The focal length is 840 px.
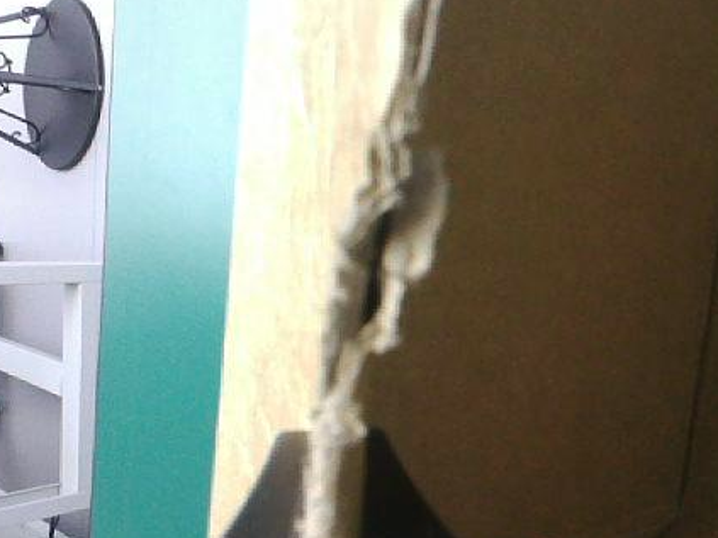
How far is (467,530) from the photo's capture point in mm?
192

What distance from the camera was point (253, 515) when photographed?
0.300 ft

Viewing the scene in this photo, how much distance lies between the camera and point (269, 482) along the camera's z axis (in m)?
0.099

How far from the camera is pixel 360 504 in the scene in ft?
0.308

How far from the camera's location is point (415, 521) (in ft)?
0.295
